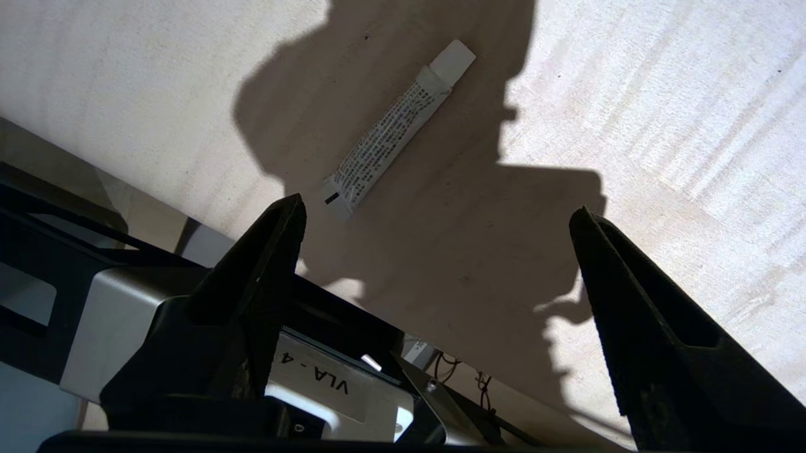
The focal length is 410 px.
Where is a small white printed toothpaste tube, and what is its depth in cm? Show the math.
Pixel: (395, 129)
Edges: (328, 207), (463, 44)
Size in pixels = sqrt((463 - 328)**2 + (207 - 44)**2) = 212 px
Physical size ~ 7.5 cm
Depth = focal length * physical size / size in pixels = 410 * 7.5 / 212 = 14.5 cm
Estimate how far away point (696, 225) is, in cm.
14.9
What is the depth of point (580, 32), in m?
0.125
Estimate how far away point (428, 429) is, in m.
0.357
